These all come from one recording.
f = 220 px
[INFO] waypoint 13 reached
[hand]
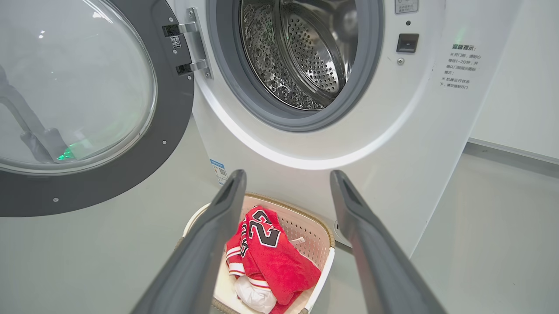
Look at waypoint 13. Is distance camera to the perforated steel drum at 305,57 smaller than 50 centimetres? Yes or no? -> no
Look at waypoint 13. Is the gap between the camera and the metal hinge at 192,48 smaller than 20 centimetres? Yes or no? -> no
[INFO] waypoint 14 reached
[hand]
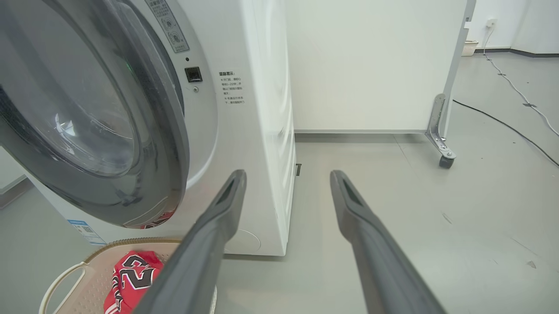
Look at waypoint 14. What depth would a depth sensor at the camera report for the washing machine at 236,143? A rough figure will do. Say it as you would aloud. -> thirty-three centimetres
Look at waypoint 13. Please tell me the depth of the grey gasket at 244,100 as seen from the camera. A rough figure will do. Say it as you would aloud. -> forty-five centimetres
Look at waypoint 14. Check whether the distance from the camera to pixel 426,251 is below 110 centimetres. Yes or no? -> yes
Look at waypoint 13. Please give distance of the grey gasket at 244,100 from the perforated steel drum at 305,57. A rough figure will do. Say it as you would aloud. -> thirty-eight centimetres
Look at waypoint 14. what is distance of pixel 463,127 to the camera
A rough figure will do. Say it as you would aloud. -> ninety-seven centimetres
